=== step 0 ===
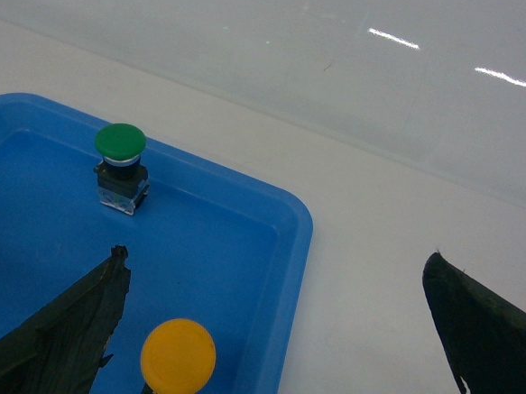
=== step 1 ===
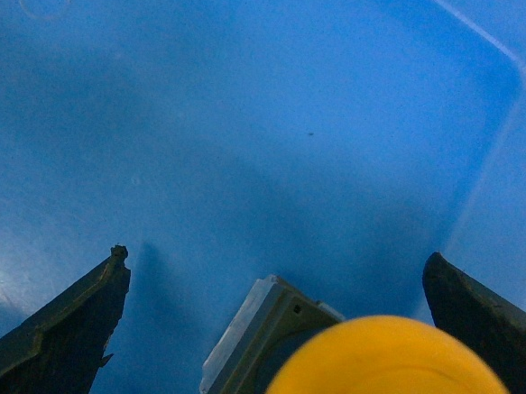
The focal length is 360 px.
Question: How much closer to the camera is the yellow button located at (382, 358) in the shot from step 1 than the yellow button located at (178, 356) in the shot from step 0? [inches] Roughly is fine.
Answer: 5 inches

